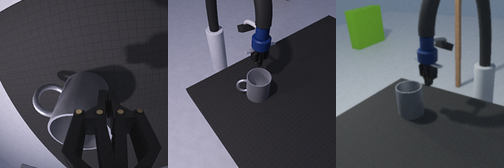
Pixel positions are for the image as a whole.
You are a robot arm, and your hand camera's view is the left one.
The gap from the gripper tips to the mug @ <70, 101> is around 4.7 cm.
